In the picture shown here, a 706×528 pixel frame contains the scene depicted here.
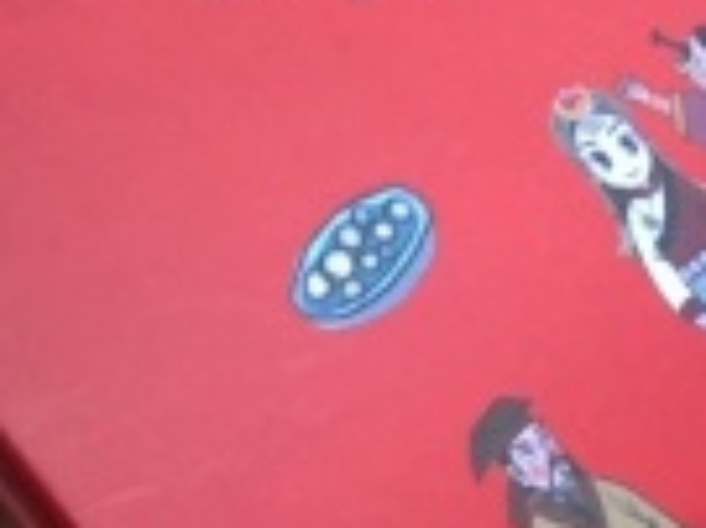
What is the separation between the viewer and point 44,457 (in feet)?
0.224

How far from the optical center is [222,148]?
0.083 m

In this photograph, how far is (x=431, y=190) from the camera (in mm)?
87

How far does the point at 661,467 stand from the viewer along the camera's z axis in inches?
3.24

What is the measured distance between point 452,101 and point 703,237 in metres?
0.024

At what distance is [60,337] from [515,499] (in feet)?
0.106

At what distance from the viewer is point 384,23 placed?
93 millimetres

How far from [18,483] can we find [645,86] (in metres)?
0.062

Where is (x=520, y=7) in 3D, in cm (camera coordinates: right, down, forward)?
(1.4, -2.2, 9.9)

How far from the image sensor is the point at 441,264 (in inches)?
3.32

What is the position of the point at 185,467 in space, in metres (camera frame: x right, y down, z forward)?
(-0.010, 0.013, 0.071)

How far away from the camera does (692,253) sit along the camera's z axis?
0.305ft

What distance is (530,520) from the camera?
7.7 cm

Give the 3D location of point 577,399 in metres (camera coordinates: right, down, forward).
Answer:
(0.017, 0.010, 0.083)

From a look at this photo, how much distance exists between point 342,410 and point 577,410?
18mm

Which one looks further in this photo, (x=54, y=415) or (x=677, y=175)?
(x=677, y=175)

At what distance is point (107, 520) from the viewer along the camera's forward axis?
68mm
